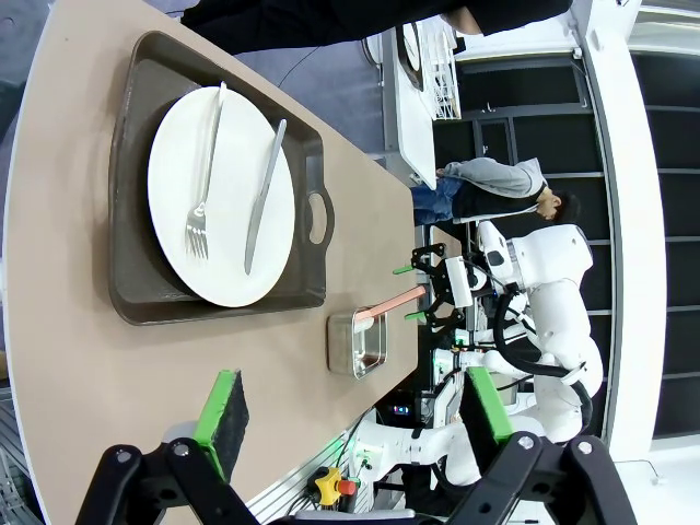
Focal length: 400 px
[INFO] farther from lens, the plate @ x=220, y=197 or the spot at pixel x=492, y=127: The spot at pixel x=492, y=127
[INFO] viewer distance to the spot at pixel x=512, y=72: 13 ft
[INFO] farthest of the spot at pixel x=685, y=369 and the spot at pixel x=405, y=266: The spot at pixel x=685, y=369
[INFO] Euclidean the plate @ x=220, y=197–the spot at pixel x=512, y=72: 16 ft
[INFO] distance the spot at pixel x=627, y=284 to the spot at pixel x=496, y=148: 7 ft
[INFO] camera depth of the spot at pixel x=627, y=284: 11 ft
[INFO] which nearer the spot at pixel x=688, y=257 vs the spot at pixel x=496, y=148: The spot at pixel x=688, y=257
